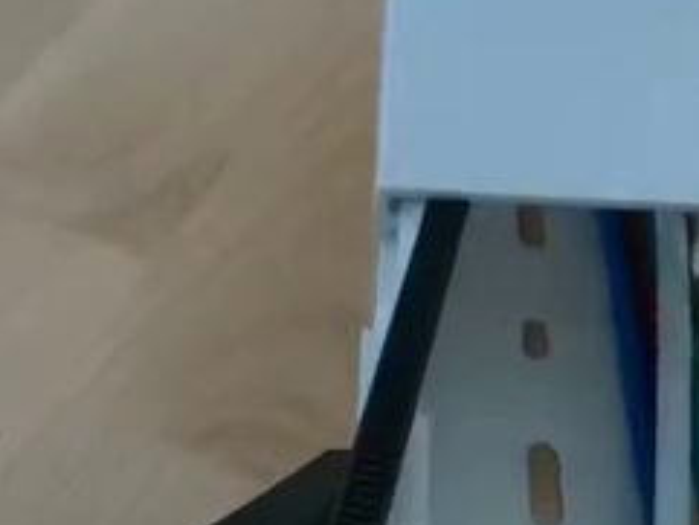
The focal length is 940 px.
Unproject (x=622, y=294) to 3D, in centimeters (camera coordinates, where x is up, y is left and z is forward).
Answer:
(-0.4, -3.7, 12.2)

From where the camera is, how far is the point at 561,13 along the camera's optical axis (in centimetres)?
11.7

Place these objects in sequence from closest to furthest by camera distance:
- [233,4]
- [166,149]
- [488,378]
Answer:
[488,378] < [166,149] < [233,4]

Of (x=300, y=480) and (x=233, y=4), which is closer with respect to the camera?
(x=300, y=480)

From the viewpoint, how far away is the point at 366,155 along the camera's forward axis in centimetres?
17.2

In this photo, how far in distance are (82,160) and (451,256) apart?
0.309 feet

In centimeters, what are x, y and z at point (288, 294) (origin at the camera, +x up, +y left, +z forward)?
(-0.5, 0.9, 15.5)

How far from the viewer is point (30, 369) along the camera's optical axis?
0.15m

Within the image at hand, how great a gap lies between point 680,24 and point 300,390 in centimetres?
7.6

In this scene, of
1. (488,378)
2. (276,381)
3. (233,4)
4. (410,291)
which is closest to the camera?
(410,291)

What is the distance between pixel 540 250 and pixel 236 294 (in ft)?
0.17

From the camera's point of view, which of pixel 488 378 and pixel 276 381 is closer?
pixel 488 378

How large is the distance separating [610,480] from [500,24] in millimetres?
58

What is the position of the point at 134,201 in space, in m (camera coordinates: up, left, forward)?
(0.010, 0.035, 0.167)

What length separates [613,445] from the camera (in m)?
0.11

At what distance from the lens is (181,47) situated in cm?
18.8

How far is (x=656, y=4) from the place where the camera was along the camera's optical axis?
0.12 meters

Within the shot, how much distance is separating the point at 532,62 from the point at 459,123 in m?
0.01

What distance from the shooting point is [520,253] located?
0.423 ft

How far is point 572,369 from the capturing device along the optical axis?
4.74 inches

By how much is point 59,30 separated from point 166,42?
0.02 metres

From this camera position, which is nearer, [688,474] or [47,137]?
[688,474]

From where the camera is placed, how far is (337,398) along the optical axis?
14.4 cm
